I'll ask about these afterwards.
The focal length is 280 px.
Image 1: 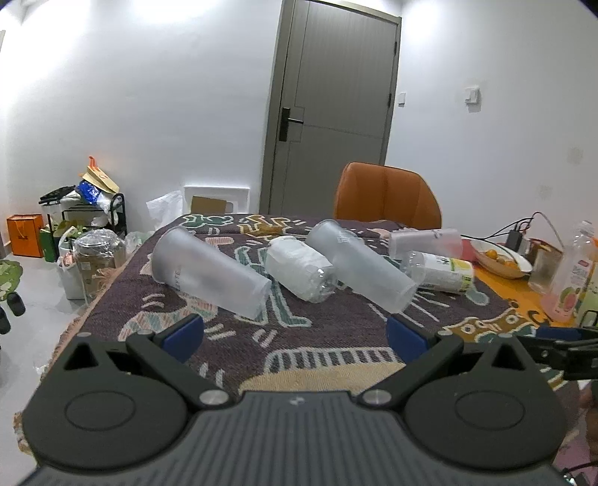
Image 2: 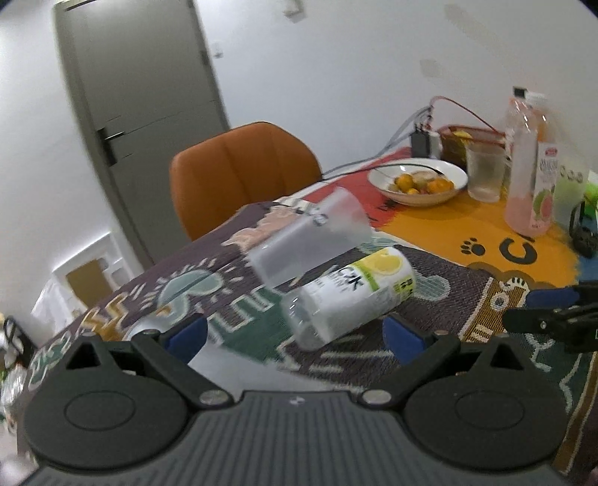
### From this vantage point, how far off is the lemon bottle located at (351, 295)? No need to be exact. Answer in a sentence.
The image puts the lemon bottle located at (351, 295) at a depth of 24 cm.

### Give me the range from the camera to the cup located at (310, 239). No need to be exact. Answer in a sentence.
The camera depth at the cup located at (310, 239) is 34 cm.

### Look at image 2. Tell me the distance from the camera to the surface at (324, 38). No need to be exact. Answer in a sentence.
The z-distance from the camera to the surface at (324, 38) is 79 cm.

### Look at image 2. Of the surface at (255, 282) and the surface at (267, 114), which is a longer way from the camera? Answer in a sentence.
Comparing the surface at (267, 114) and the surface at (255, 282), the more distant object is the surface at (267, 114).

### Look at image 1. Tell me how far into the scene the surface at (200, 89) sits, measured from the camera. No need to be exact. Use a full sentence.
The camera's distance to the surface at (200, 89) comes out to 149 cm.

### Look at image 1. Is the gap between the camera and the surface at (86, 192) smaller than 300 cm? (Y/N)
Y

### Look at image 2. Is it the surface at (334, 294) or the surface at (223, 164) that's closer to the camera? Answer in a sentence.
Measured from the camera, the closer of the surface at (334, 294) and the surface at (223, 164) is the surface at (334, 294).

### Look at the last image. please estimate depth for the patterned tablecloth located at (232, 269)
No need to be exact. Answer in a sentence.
The patterned tablecloth located at (232, 269) is at a depth of 40 cm.

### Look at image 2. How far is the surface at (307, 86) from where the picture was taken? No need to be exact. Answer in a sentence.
In camera coordinates, the surface at (307, 86) has a depth of 100 cm.

